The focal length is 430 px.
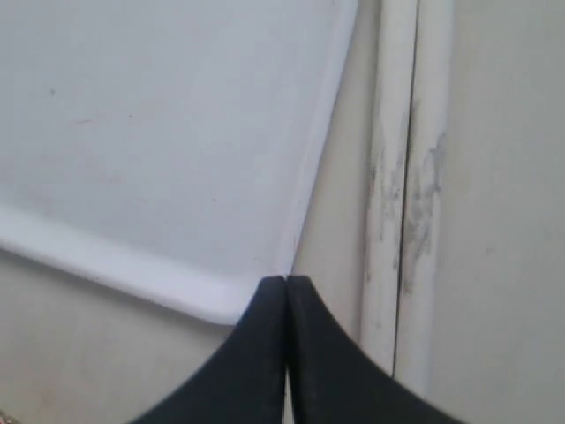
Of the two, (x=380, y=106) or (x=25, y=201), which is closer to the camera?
(x=380, y=106)

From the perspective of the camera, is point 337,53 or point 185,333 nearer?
point 337,53

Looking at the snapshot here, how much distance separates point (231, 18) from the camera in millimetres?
191

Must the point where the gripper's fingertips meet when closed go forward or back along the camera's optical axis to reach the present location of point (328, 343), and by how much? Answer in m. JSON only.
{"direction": "back", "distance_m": 0.037}

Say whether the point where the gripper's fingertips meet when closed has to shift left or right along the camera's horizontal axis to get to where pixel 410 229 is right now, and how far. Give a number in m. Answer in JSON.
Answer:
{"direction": "right", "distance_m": 0.052}

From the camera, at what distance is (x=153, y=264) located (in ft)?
0.69

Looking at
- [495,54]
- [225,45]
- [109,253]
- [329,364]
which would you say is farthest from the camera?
[109,253]

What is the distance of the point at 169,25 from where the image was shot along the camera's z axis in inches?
7.80

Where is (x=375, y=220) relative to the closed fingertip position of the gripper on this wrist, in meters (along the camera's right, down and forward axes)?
(0.037, -0.020, 0.060)

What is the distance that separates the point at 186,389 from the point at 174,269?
5.66 inches

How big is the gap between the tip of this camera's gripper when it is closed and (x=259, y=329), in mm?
33

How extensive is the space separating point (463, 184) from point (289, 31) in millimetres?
96

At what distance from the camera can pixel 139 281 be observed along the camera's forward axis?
20.8 cm

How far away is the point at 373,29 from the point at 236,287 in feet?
0.42

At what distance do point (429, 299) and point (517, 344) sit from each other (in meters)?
0.04

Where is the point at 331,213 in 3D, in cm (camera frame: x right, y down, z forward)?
(2.2, 0.9, 19.1)

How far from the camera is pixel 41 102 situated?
8.56 inches

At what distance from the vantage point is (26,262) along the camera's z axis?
230 mm

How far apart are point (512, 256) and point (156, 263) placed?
15.6 cm

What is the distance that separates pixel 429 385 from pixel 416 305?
0.04 m

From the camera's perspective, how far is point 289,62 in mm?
187

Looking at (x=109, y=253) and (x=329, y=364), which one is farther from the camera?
(x=109, y=253)

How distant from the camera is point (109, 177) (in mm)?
212

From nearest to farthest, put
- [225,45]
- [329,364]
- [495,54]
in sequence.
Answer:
[329,364] < [495,54] < [225,45]

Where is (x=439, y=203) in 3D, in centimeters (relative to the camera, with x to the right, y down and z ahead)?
(6.5, 0.5, 17.8)

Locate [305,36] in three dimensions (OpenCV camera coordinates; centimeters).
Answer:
(1.0, -6.6, 18.4)

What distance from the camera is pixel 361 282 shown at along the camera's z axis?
0.19 meters
